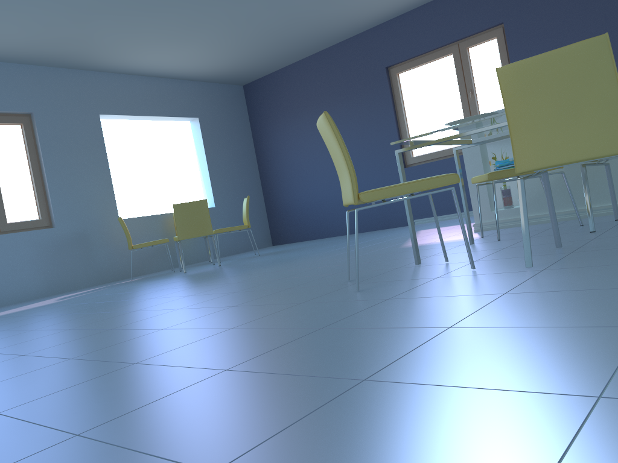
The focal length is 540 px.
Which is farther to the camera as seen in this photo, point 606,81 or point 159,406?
point 606,81

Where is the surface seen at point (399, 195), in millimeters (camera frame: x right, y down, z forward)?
(352, -139, 2077)

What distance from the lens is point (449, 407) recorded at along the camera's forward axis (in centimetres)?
78

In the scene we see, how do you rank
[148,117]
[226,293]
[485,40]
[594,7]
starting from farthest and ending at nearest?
[148,117] → [485,40] → [594,7] → [226,293]

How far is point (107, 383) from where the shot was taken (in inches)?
51.6

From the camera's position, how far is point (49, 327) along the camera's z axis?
273 cm

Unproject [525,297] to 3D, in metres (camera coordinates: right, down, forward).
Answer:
(0.57, 0.17, 1.41)

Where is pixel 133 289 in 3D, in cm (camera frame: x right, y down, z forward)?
(-143, 47, 435)

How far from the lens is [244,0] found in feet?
17.0

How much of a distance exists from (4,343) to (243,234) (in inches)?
214

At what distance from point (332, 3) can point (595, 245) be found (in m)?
4.39

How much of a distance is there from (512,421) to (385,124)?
6233mm

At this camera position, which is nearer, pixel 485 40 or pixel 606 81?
pixel 606 81

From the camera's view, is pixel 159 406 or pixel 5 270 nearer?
pixel 159 406

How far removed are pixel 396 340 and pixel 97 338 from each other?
1341mm

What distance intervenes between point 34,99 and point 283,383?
584 cm

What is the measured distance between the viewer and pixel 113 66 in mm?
6305

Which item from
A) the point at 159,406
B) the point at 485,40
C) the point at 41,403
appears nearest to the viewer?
the point at 159,406

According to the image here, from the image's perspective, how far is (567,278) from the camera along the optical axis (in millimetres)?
1557

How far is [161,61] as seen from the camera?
646 centimetres

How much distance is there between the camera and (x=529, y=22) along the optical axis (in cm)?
546

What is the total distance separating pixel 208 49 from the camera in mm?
6343

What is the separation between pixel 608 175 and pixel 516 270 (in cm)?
136
